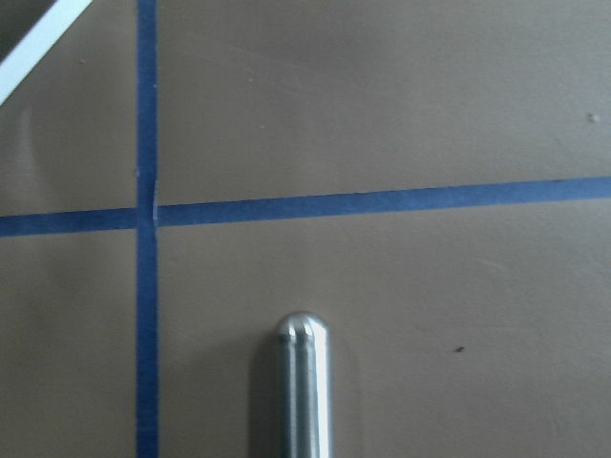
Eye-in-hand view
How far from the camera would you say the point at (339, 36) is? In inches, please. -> 8.4 inches
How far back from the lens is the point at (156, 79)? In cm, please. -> 21.4 centimetres
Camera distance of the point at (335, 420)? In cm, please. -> 19.0 centimetres
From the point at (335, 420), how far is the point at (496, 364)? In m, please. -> 0.073 metres
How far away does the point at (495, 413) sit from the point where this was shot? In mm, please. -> 188 millimetres
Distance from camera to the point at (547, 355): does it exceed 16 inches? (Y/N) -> N
